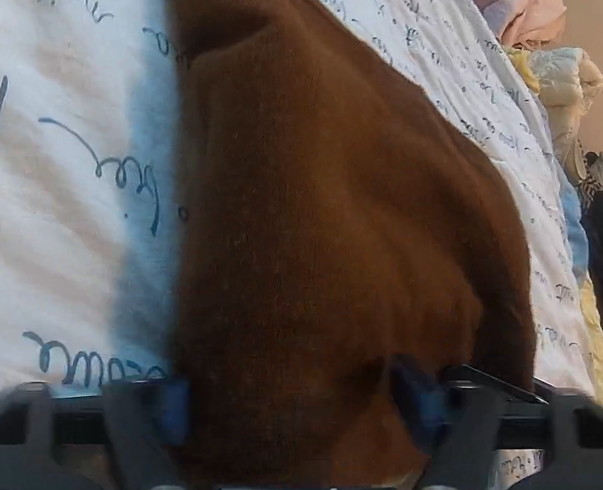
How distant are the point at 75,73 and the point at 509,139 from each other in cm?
53.8

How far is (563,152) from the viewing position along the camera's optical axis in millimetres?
835

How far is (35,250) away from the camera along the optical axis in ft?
0.374

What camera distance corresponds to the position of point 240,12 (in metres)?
0.154

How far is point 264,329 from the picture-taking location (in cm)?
11.8

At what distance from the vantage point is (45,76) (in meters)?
0.130

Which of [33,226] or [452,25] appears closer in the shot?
[33,226]

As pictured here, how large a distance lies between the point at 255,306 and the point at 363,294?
0.116ft

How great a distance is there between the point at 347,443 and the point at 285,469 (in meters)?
0.023

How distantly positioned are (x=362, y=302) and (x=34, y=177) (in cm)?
10.4

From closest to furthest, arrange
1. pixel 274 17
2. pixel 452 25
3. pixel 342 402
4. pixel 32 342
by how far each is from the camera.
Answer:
pixel 32 342 < pixel 342 402 < pixel 274 17 < pixel 452 25

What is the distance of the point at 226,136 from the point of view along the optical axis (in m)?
0.135

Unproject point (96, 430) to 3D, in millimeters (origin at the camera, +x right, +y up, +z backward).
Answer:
(-42, -38, -83)

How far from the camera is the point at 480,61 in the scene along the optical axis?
1.928 ft

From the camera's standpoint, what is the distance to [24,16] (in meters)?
0.126

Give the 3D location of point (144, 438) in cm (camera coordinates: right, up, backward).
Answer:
(-2.8, -3.4, -7.5)

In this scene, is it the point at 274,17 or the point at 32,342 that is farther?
the point at 274,17

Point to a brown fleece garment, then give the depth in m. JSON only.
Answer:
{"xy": [312, 159], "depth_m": 0.136}
